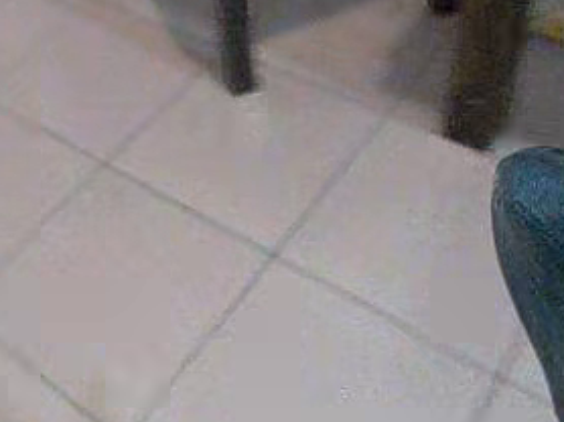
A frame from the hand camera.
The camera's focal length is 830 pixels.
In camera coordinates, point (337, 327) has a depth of 95.2 cm.
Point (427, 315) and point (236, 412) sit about 23.6 cm from each other.
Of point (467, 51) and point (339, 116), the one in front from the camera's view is point (467, 51).
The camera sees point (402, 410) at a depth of 89.7 cm.
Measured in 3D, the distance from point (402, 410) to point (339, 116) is 41.6 cm.
